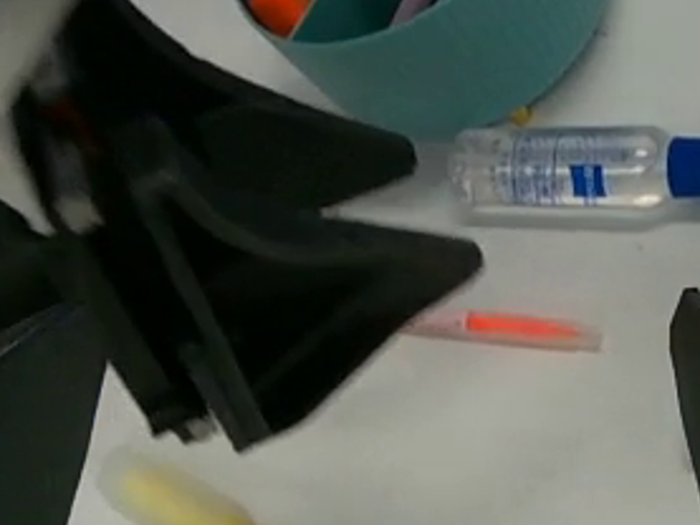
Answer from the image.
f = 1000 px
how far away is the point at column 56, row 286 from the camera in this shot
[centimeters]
22.5cm.
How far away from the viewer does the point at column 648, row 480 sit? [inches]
13.3in.
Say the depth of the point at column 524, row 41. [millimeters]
378mm.
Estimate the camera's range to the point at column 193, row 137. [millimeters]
284mm.
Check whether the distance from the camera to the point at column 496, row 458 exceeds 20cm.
Yes.
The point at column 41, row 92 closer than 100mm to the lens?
No.
